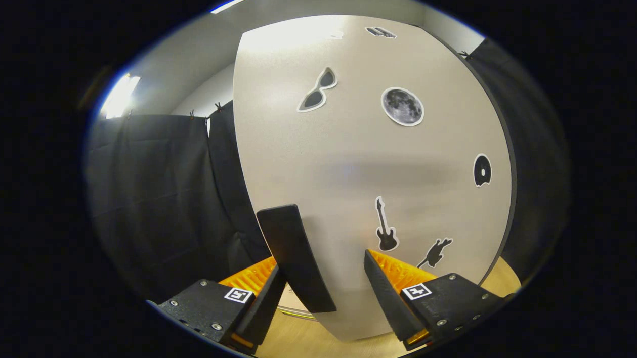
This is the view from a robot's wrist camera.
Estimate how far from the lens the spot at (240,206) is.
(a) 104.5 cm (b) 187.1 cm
a
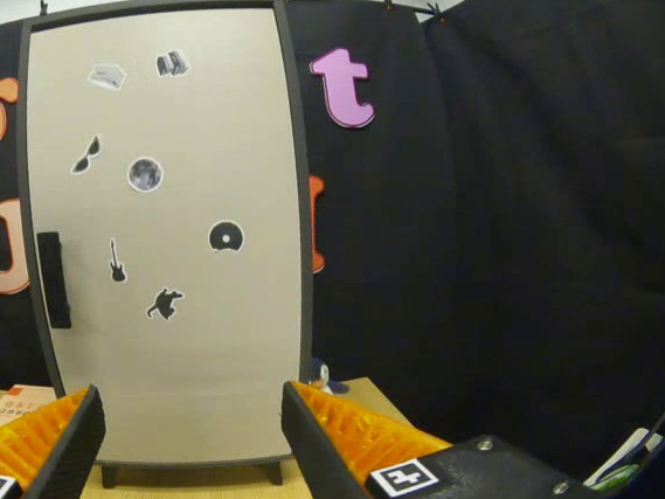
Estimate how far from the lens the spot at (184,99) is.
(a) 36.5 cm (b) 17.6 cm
a
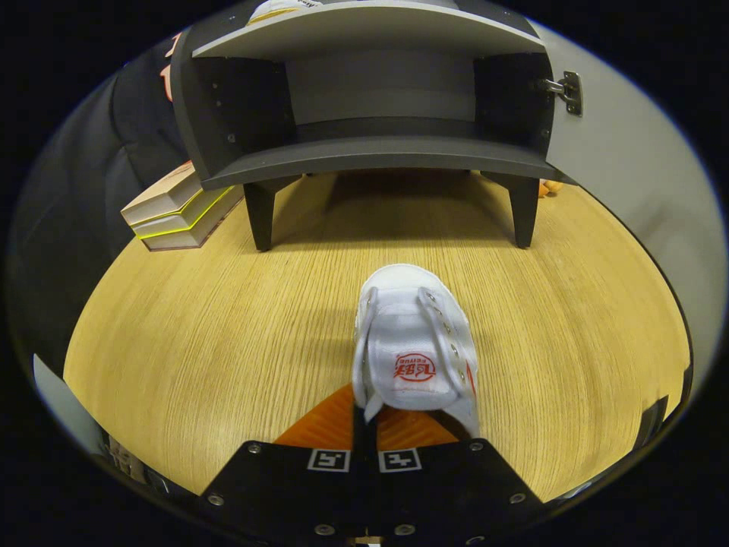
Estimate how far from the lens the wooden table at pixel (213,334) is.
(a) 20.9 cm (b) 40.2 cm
a
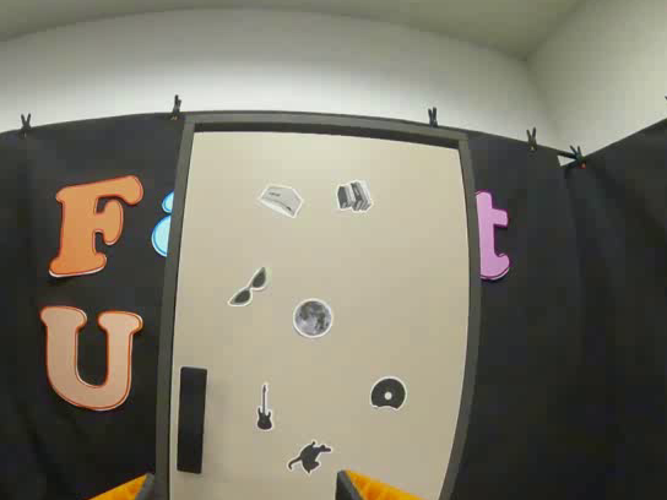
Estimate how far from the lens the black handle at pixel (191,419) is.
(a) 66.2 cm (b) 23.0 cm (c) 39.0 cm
c
